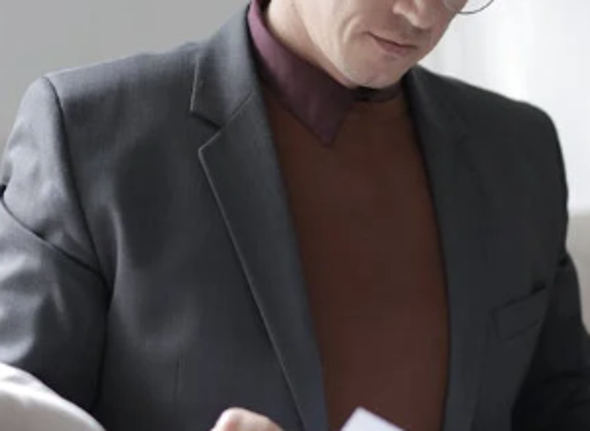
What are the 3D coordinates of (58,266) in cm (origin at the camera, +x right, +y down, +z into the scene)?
(-19, 4, 147)

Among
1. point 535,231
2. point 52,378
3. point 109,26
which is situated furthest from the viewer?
point 109,26

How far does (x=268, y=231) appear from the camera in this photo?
4.98ft

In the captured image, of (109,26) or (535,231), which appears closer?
(535,231)

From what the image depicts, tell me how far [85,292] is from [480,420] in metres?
0.39

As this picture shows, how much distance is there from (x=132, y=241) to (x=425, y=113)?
356mm

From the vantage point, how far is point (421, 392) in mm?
1574

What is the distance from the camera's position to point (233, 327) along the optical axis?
1488mm

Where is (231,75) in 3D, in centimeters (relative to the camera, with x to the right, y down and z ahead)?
(-6, -12, 160)

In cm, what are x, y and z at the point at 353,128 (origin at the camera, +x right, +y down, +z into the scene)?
(5, -8, 166)

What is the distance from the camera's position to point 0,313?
1.47 meters

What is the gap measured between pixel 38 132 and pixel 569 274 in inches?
22.4

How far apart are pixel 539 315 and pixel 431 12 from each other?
13.4 inches

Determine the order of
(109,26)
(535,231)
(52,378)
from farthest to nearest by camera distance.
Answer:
(109,26), (535,231), (52,378)

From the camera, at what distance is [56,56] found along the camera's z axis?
90.8 inches

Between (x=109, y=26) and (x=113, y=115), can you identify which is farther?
(x=109, y=26)

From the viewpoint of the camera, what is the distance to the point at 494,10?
9.16 feet

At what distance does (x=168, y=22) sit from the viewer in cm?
241

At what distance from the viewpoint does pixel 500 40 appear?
110 inches

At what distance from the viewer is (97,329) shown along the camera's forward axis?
1.49 metres

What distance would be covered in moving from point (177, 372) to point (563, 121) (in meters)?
1.51

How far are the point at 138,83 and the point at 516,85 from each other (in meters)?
1.33
